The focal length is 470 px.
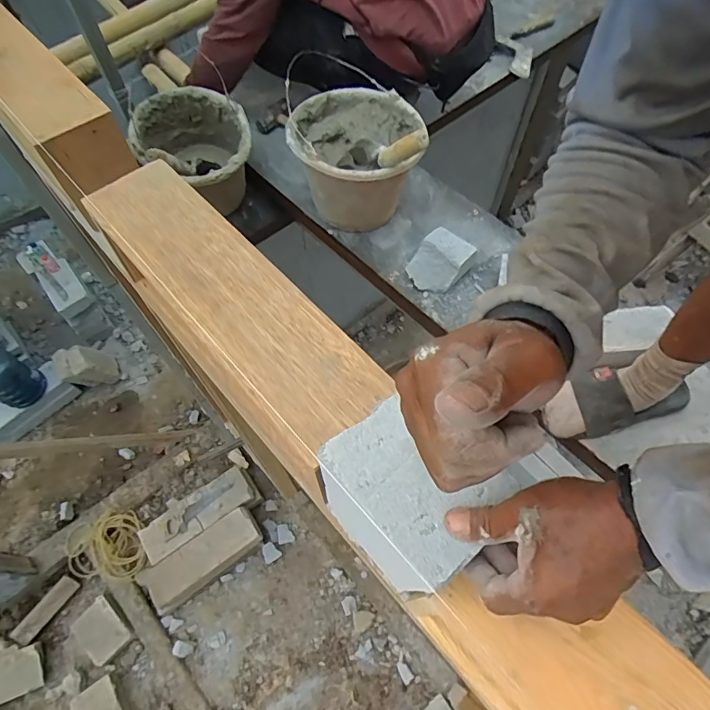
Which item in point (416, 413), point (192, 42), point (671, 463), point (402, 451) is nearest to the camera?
point (416, 413)

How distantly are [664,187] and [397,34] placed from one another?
92.6 centimetres

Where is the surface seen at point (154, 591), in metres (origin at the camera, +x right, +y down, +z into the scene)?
(-1.022, 1.201, 2.385)

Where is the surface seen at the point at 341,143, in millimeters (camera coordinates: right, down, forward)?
(-29, -461, 1022)

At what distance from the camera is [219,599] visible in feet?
8.09

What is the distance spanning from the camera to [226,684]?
2315mm

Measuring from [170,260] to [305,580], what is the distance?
240.3 cm

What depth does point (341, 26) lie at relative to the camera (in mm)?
1022

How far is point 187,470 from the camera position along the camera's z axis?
2.75 meters

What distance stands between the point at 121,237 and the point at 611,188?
475 millimetres

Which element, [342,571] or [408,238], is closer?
[408,238]

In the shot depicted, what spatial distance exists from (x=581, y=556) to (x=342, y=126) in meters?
0.98

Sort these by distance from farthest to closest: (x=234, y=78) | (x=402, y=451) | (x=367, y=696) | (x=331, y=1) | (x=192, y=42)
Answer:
(x=367, y=696) > (x=192, y=42) > (x=234, y=78) > (x=331, y=1) > (x=402, y=451)

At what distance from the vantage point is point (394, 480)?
0.34m

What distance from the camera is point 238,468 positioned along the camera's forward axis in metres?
2.64

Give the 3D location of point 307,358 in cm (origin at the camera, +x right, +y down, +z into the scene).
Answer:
(-4.5, 0.3, 45.0)

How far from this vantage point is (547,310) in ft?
0.83

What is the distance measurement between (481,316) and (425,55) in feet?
3.32

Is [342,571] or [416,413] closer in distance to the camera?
[416,413]

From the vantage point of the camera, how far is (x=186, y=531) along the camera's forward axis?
242.7 centimetres

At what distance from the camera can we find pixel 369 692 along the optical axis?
90.16 inches

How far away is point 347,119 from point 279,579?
2306mm
